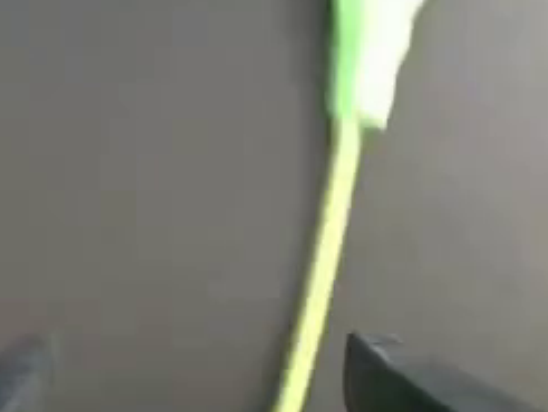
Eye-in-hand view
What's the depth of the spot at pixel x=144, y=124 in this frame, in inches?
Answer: 6.7 inches
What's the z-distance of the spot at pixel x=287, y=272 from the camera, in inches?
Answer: 6.6 inches
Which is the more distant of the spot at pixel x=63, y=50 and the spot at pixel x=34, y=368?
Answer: the spot at pixel x=63, y=50
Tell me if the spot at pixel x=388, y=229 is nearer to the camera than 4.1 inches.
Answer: nope
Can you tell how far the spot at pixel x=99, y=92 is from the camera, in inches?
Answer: 6.7 inches
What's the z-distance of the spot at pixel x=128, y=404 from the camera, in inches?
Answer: 6.1 inches
